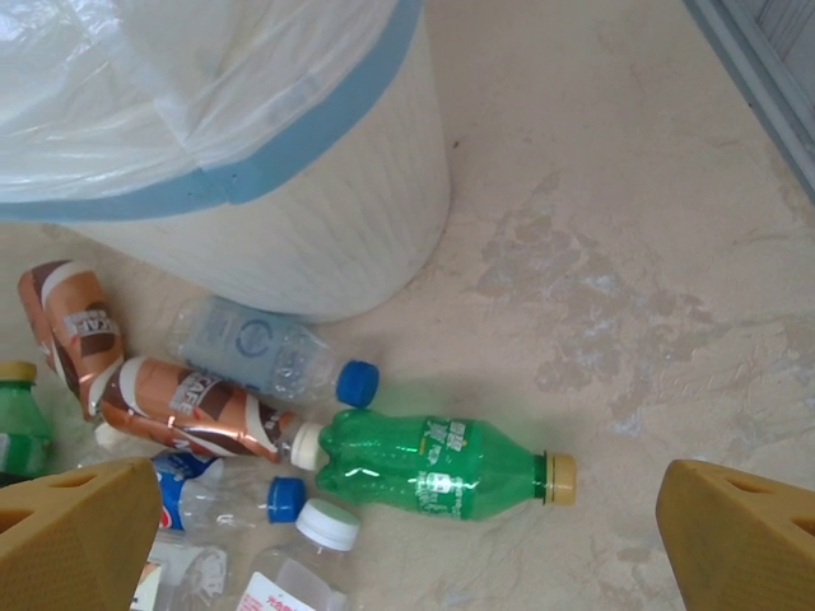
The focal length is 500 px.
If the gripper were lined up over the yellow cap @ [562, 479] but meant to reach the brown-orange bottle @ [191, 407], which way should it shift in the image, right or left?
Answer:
Left
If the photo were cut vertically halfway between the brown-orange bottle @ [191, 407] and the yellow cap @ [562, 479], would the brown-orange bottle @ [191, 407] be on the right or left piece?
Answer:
Left
